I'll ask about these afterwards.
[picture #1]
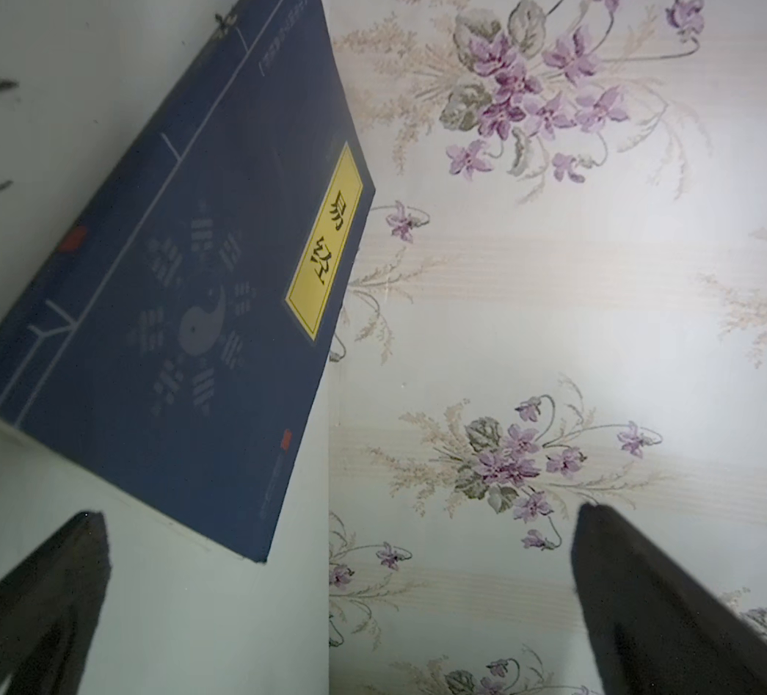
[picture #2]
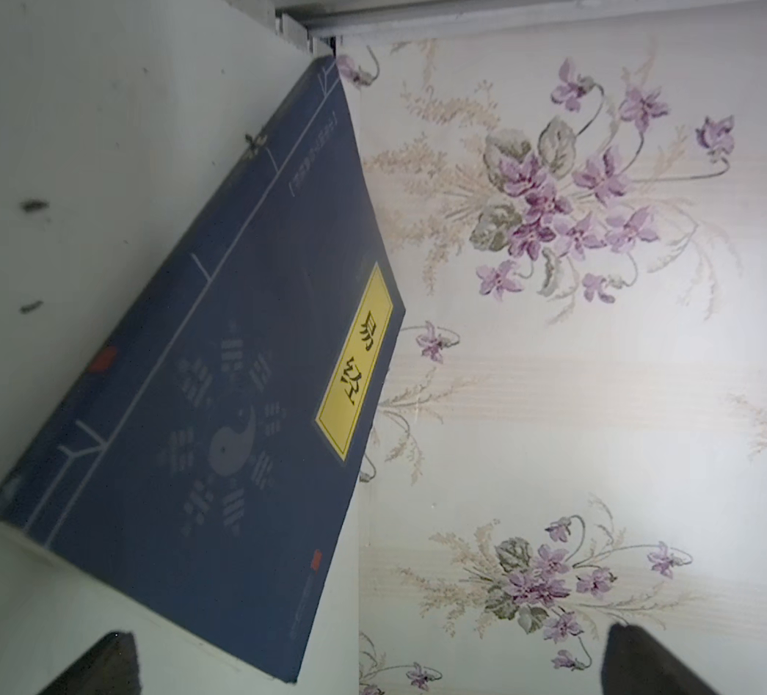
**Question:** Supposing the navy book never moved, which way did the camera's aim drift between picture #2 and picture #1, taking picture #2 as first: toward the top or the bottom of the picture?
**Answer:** the bottom

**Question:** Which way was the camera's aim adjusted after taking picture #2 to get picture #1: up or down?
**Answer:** down

